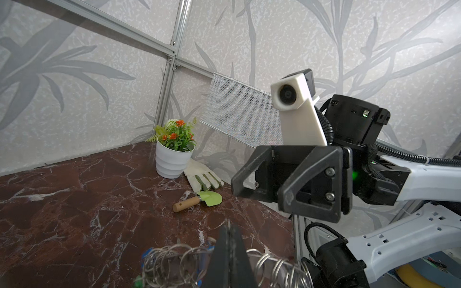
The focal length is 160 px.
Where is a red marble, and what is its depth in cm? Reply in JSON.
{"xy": [85, 210], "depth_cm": 37.1}
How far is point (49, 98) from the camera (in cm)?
42.1
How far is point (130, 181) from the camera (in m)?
0.498
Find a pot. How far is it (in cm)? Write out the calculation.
Location: (172, 160)
Endpoints: (155, 157), (186, 165)
Span in pixels = sqrt((186 - 155)^2 + (165 - 157)^2) = 32 px
Real span: about 10.6 cm
Distance from the camera = focal length * real span / span in pixels = 160 * 10.6 / 32 = 53.0 cm
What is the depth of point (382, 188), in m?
0.220
